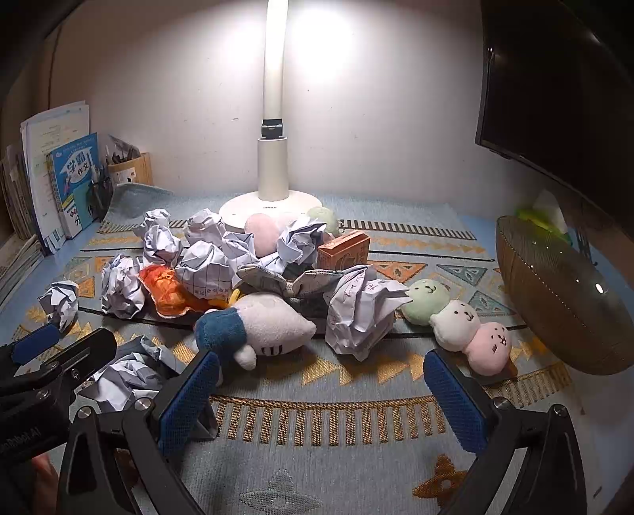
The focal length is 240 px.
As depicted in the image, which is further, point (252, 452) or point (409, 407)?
point (409, 407)

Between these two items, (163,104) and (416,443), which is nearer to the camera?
(416,443)

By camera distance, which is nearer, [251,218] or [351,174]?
[251,218]

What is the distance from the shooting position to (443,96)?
298 mm

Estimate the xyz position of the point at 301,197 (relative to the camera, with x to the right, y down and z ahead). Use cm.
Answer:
(-2.9, -13.5, 37.9)

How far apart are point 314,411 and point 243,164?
1.356ft

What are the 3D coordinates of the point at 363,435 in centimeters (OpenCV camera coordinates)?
(2.7, 9.5, 12.7)

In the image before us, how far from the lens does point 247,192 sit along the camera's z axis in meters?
0.427

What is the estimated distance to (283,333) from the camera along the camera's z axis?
0.150 meters

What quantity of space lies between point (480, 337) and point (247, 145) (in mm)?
439

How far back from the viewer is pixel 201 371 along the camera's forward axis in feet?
0.289

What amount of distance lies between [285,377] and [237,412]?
0.041 metres

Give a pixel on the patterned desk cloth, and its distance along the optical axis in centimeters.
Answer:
(337,420), 13.5 centimeters

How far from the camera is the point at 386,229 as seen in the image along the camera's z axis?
1.119ft

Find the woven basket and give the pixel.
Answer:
(555, 301)

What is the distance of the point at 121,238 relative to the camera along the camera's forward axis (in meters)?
0.305

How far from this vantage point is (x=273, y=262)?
236mm

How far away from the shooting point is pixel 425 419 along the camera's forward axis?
133 mm

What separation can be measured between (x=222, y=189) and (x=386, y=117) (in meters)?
0.329
